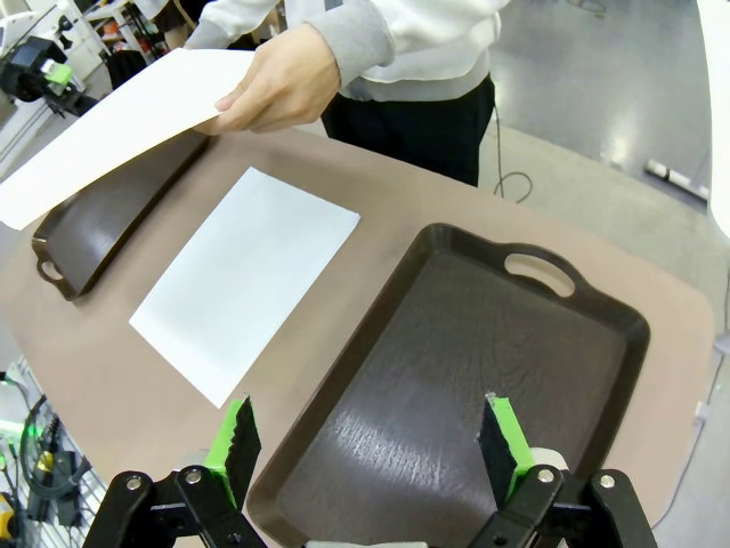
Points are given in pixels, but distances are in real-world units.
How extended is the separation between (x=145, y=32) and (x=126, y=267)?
8.679 ft

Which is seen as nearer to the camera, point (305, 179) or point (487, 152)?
point (305, 179)

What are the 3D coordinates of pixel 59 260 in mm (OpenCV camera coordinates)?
(-576, -44, 616)

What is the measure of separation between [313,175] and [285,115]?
0.825ft

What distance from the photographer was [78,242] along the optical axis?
625 millimetres

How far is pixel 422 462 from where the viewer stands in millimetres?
378

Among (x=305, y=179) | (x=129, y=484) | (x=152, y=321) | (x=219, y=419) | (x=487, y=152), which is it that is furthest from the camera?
(x=487, y=152)

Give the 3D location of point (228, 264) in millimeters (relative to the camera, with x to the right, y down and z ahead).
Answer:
(-187, -27, 534)

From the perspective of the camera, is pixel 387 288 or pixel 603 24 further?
pixel 603 24

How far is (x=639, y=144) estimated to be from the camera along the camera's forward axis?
5.188 feet

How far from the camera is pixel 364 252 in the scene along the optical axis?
503 millimetres

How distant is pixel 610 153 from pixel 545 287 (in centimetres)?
158.5

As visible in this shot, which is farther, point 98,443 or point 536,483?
point 98,443

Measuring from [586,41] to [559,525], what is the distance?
2.795 metres

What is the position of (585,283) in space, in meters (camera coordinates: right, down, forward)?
(0.239, -0.001, 0.405)

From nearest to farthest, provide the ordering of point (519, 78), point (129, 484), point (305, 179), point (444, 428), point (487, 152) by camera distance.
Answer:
point (129, 484) < point (444, 428) < point (305, 179) < point (487, 152) < point (519, 78)

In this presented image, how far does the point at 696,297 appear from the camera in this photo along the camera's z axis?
39.5 centimetres

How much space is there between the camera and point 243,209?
1.880ft

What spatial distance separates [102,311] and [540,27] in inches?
107.22

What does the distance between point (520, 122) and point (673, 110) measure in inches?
39.07

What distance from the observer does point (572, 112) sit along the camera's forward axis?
1.723 m

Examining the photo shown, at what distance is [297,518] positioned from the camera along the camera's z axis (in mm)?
371

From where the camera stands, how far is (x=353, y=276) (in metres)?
0.491
